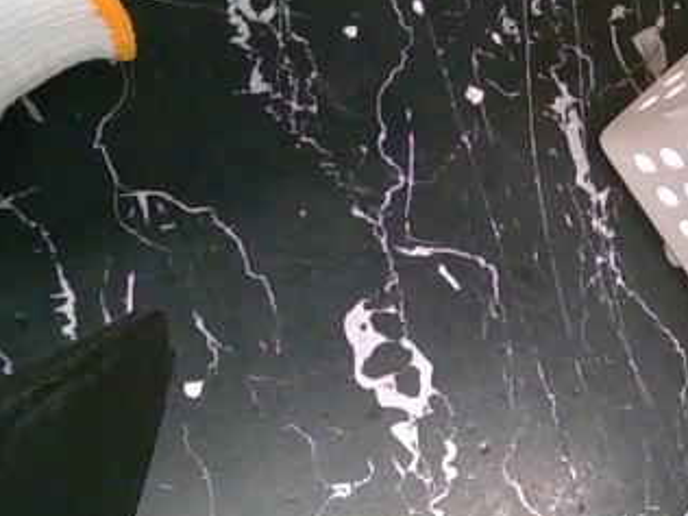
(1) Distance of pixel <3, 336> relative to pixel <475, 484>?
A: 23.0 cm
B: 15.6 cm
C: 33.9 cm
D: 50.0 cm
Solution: B: 15.6 cm
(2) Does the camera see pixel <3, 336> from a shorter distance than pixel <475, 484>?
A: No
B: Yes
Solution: B: Yes
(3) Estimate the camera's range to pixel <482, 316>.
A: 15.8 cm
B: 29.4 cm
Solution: B: 29.4 cm
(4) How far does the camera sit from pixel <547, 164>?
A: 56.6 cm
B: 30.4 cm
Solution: B: 30.4 cm
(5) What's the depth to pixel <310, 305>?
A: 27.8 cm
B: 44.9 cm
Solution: A: 27.8 cm
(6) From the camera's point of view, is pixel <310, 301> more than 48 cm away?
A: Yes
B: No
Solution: B: No
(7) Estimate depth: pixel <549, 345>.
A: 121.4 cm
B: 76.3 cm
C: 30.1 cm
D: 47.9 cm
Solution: C: 30.1 cm
